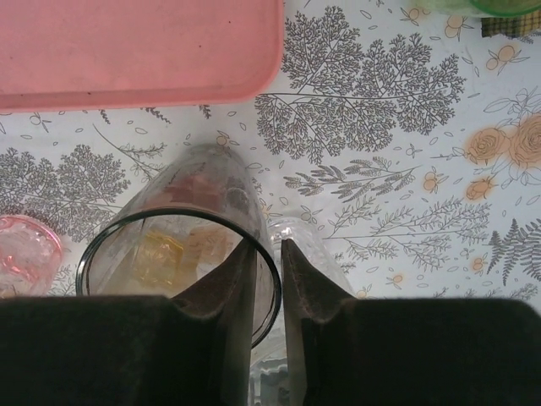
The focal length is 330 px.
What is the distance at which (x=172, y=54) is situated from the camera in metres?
0.220

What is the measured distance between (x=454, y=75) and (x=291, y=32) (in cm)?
12.4

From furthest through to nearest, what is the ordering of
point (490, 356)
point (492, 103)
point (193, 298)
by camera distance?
point (492, 103) > point (193, 298) > point (490, 356)

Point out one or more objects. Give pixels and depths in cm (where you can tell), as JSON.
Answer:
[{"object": "floral tablecloth", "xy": [406, 170], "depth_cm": 27.1}, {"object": "salmon-pink flat rectangular tray", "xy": [127, 50], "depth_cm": 21.6}, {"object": "smoky grey glass tumbler", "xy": [203, 182]}]

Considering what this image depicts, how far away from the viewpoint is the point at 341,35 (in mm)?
225

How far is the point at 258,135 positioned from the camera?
25.0 centimetres

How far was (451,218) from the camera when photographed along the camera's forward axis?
0.294 m

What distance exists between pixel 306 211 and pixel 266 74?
11.3cm

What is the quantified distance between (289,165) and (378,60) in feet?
0.322

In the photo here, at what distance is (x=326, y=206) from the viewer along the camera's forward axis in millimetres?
280

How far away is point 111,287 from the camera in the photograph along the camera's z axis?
0.481 feet

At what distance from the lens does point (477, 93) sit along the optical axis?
0.815 feet

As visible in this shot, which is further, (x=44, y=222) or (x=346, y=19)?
(x=44, y=222)

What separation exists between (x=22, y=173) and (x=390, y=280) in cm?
32.5

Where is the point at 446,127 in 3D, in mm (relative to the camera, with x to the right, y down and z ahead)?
(136, -58, 258)

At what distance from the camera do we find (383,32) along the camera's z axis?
0.226m

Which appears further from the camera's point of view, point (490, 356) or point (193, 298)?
point (193, 298)

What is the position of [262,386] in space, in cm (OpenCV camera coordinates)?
(-1.1, 20.2, 36.2)
